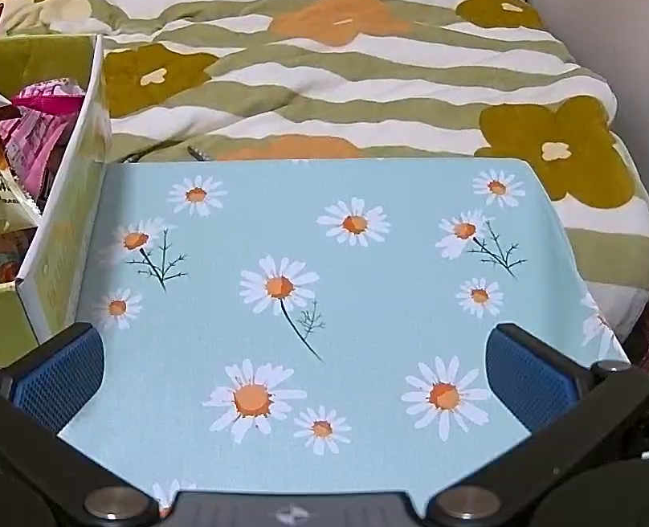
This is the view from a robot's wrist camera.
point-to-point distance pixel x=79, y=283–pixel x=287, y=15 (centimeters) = 88.3
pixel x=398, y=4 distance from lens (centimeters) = 117.7
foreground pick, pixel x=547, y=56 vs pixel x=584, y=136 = pixel x=584, y=136
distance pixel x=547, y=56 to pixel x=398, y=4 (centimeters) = 33.5
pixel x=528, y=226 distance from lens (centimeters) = 52.4
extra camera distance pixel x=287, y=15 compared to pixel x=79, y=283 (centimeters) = 70.7
